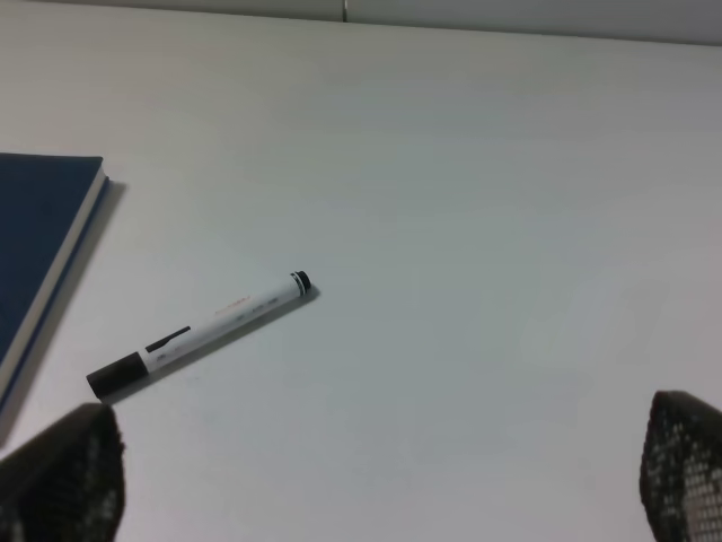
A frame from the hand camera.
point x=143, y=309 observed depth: 43.6 centimeters
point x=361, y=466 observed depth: 36.7 centimeters
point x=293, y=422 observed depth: 38.5 centimeters
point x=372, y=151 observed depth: 53.8 centimeters
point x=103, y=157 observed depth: 53.4 centimeters
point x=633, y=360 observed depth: 41.1 centimeters
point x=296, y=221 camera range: 48.7 centimeters
